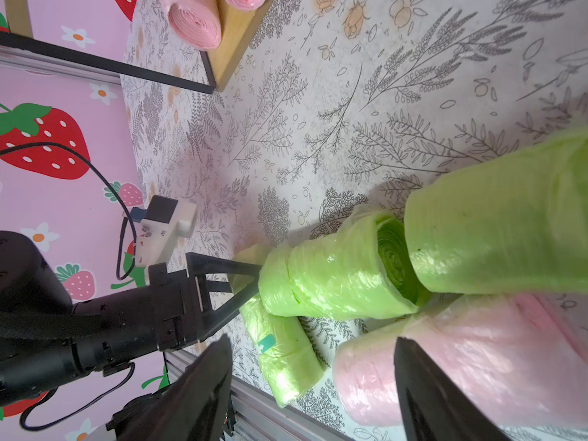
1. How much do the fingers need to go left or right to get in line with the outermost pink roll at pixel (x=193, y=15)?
Left by 12.4cm.
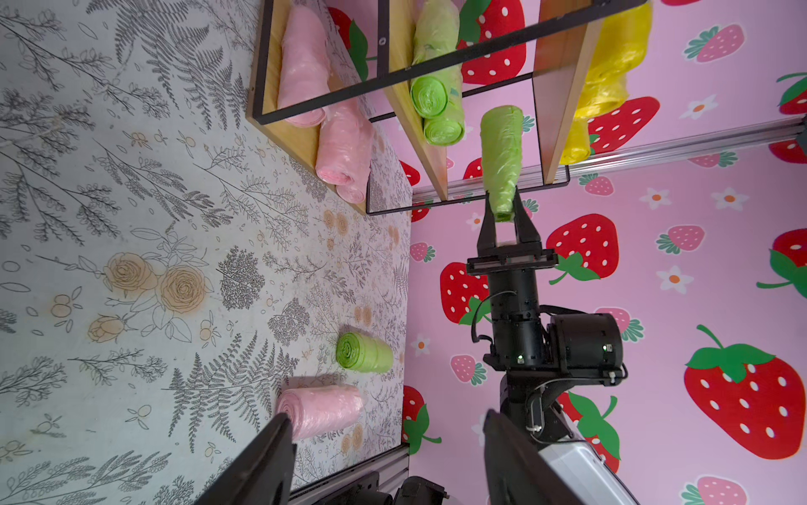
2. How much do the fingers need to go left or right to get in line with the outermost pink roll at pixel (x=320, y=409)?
Left by 8.7cm.
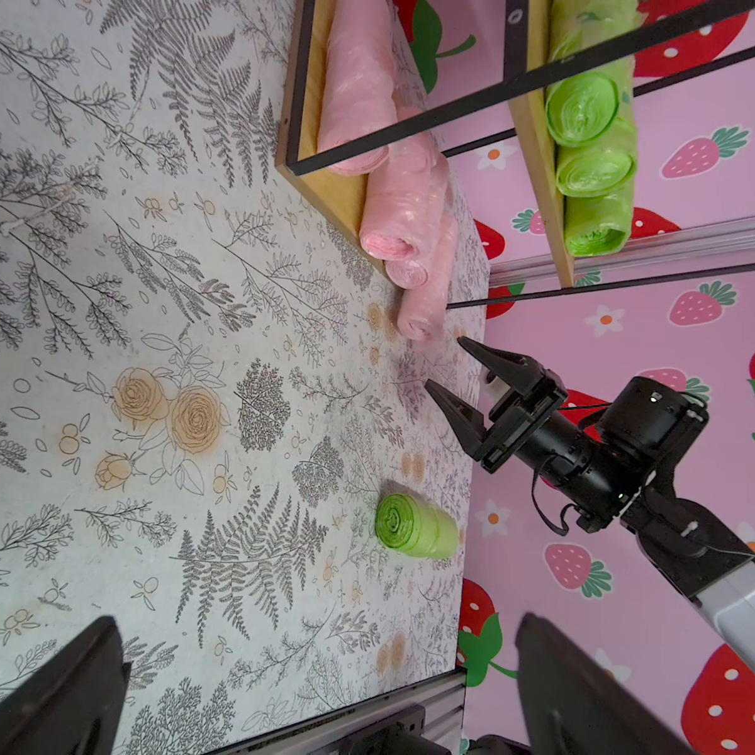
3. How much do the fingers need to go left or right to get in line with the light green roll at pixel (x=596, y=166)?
Right by 19.5cm.
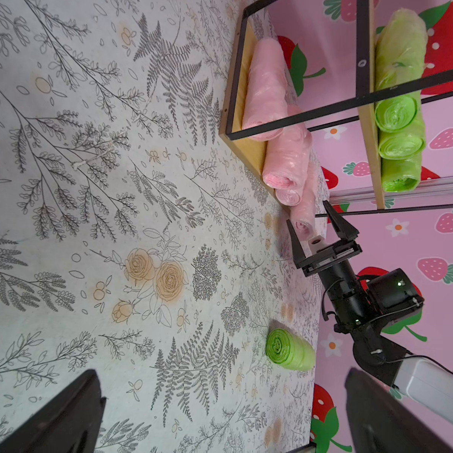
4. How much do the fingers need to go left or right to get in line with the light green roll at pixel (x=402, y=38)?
Right by 20.6cm.
